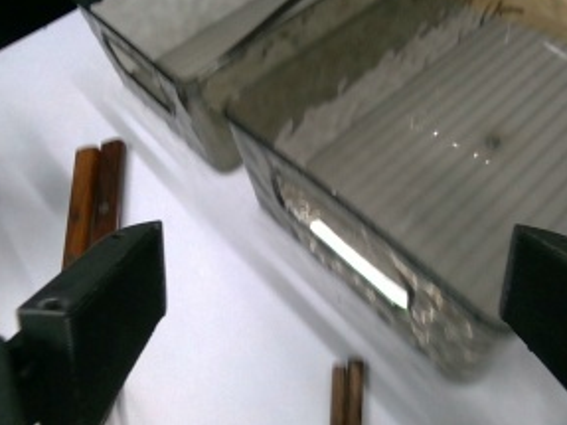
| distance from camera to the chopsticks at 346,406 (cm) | 18.7 |
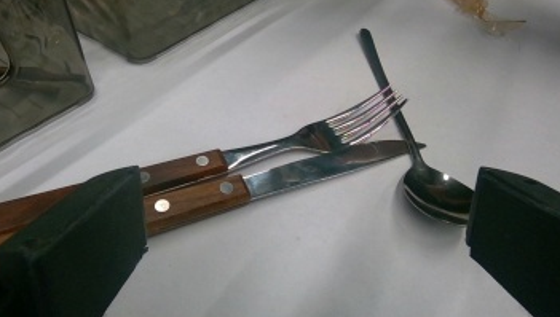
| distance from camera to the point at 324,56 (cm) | 24.8 |
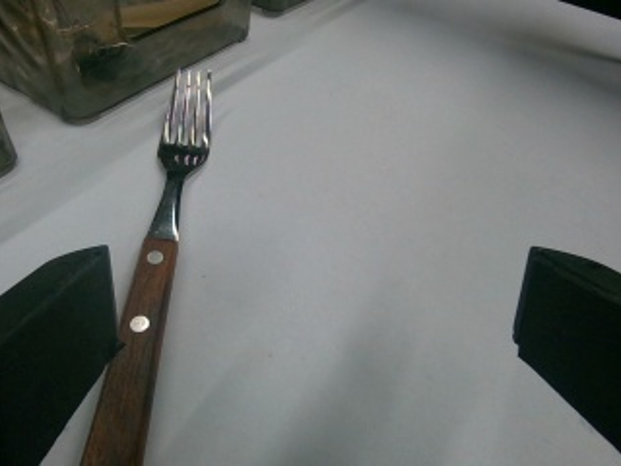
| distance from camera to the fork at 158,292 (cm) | 14.1 |
